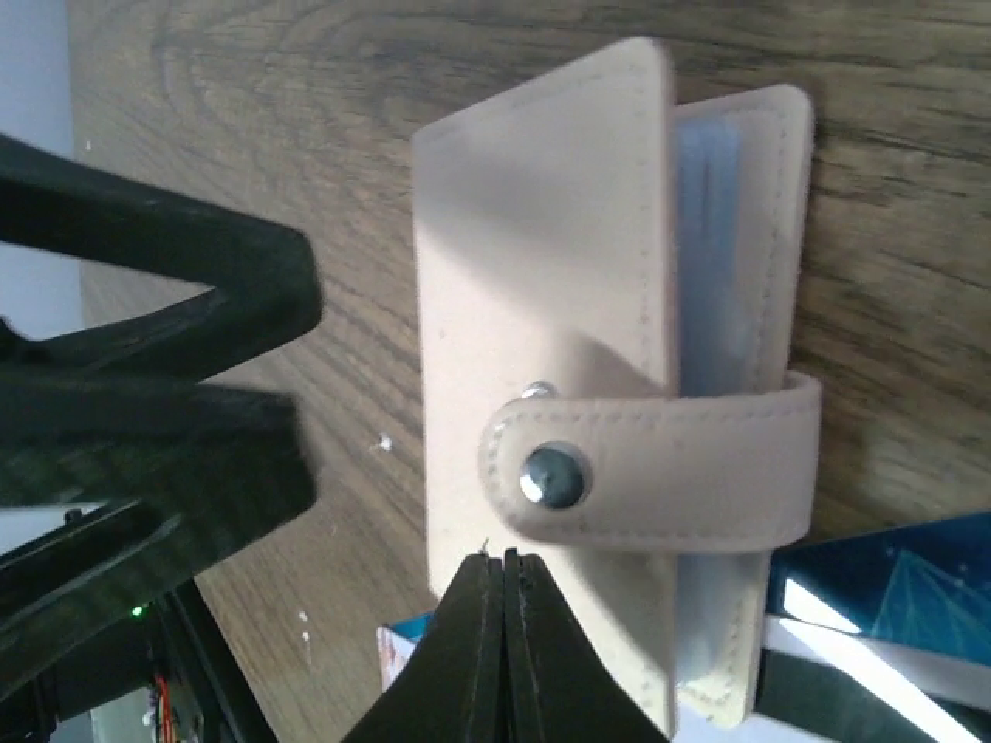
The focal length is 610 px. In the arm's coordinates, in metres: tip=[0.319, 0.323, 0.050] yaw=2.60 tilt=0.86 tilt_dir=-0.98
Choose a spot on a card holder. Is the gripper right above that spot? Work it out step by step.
Card holder: pixel (565, 192)
Where the gripper would land: (552, 567)
Gap right in the image ≈ 0.004 m
Gap up in the image ≈ 0.062 m
Image right, in the arm's axes = (cos(yaw), sin(yaw)) = (cos(2.60), sin(2.60)) = (-0.857, 0.516)
Image up, in the arm's axes = (-sin(yaw), cos(yaw)) = (-0.516, -0.857)
Move = gap right · image right + gap up · image up = 0.004 · (-0.857, 0.516) + 0.062 · (-0.516, -0.857) = (-0.035, -0.051) m
Target = tip + move = (0.319, 0.323) + (-0.035, -0.051) = (0.284, 0.272) m
Distance to move = √((-0.035)² + (-0.051)²) = 0.062 m
Lined up (within 0.02 m)? 0.062 ≥ 0.02, so no
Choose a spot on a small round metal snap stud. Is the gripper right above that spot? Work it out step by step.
Small round metal snap stud: pixel (555, 480)
Where the gripper would land: (552, 567)
Gap right in the image ≈ 0.011 m
Gap up in the image ≈ 0.021 m
Image right, in the arm's axes = (cos(yaw), sin(yaw)) = (cos(2.60), sin(2.60)) = (-0.857, 0.516)
Image up, in the arm's axes = (-sin(yaw), cos(yaw)) = (-0.516, -0.857)
Move = gap right · image right + gap up · image up = 0.011 · (-0.857, 0.516) + 0.021 · (-0.516, -0.857) = (-0.020, -0.012) m
Target = tip + move = (0.319, 0.323) + (-0.020, -0.012) = (0.299, 0.311) m
Distance to move = √((-0.020)² + (-0.012)²) = 0.023 m
Lined up (within 0.02 m)? 0.023 ≥ 0.02, so no
